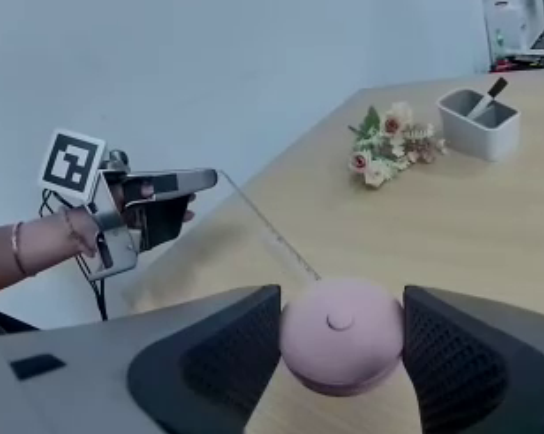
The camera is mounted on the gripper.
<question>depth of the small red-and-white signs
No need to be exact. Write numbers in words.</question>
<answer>Not in the image.</answer>
<question>Find the depth of the round pink tape measure. No need to be exact. Write numbers in words.</question>
<answer>Four inches.</answer>
